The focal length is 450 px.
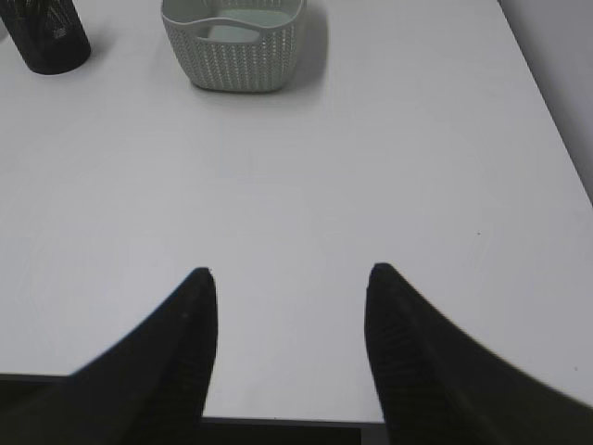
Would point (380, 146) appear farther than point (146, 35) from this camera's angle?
No

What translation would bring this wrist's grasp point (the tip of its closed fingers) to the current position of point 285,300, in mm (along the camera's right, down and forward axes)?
(-9, 50, 240)

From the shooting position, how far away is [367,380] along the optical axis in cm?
32.3

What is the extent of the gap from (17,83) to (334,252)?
1.397 ft

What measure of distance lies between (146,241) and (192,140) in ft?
0.42

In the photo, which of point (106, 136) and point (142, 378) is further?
point (106, 136)

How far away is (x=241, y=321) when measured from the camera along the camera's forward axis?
35.1 cm

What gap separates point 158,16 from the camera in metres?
0.62

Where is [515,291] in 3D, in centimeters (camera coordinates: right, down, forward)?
(17.4, 6.9, 36.6)

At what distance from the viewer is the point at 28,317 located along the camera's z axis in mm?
354

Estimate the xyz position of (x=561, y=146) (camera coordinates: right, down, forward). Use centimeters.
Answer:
(26.6, -5.9, 46.5)

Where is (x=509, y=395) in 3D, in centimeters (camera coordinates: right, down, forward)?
(3.0, 2.7, 6.6)

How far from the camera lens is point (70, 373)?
0.33 metres

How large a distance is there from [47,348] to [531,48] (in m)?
0.61

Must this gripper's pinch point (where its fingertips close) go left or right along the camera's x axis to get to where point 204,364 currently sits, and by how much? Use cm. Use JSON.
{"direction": "left", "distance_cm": 2.1}

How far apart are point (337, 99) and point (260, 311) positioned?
0.27 m

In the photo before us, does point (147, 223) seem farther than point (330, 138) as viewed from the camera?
No

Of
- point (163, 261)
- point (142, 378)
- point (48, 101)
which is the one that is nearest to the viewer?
point (142, 378)

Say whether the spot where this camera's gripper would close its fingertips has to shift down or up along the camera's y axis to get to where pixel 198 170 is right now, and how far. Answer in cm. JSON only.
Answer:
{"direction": "up", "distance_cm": 6.0}

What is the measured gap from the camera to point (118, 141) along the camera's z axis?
47.3 cm

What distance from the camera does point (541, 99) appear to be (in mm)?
508

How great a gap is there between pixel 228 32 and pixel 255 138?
179 mm

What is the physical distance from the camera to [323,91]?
52.1 centimetres

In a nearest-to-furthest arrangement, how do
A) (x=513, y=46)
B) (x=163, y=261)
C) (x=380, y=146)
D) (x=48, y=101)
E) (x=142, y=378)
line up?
(x=142, y=378) → (x=163, y=261) → (x=380, y=146) → (x=48, y=101) → (x=513, y=46)

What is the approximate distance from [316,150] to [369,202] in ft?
0.27

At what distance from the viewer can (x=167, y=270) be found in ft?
1.24

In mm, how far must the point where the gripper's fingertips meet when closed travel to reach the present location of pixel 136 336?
46
